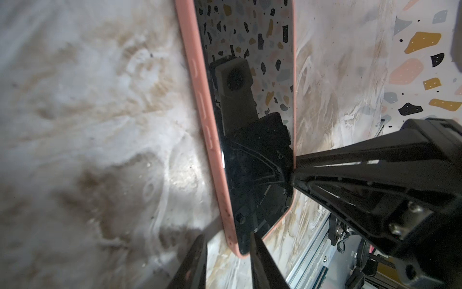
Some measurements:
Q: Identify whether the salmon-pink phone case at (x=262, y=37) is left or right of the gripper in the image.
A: right
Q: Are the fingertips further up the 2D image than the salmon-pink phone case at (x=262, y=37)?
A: no
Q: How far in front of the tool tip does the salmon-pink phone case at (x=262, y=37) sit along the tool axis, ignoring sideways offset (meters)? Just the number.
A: 0.045
